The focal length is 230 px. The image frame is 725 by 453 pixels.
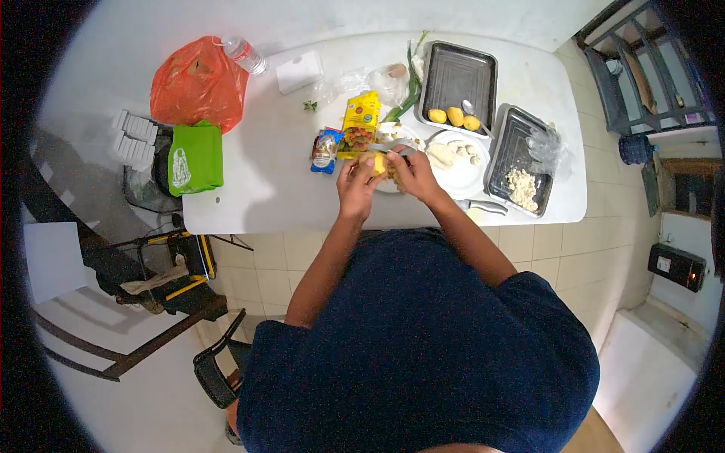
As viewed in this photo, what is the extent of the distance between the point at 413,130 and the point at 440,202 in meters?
0.36

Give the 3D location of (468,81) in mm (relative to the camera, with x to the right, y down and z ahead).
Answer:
(327, -510, 656)

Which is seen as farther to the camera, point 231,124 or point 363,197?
point 231,124

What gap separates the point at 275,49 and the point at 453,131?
76.4 cm

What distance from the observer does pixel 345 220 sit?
0.47 m

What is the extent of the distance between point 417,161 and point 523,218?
49.3 centimetres

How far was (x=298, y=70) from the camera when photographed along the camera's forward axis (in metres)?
0.65

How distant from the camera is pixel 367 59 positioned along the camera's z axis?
2.199 ft

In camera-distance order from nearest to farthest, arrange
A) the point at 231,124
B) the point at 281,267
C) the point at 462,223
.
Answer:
the point at 462,223
the point at 231,124
the point at 281,267

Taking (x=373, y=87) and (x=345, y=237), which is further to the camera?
(x=373, y=87)

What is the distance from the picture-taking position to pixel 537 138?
0.64 metres

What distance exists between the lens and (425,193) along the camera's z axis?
17.22 inches

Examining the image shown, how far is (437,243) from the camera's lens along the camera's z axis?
1.438ft

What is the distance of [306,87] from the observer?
69.9 centimetres

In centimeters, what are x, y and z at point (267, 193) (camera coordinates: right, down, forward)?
(-43.4, -13.0, 85.5)

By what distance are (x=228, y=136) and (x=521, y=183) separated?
1.09 m

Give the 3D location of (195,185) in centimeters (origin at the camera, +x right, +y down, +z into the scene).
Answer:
(-69.7, -15.4, 68.9)

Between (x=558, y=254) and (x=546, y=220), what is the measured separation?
106.9cm

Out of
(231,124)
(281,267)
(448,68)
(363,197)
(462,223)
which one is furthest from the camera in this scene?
(281,267)

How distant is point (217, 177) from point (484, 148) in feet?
3.23

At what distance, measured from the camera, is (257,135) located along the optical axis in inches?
29.91

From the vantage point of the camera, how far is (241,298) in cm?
163.5

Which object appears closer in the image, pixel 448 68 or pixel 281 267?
pixel 448 68
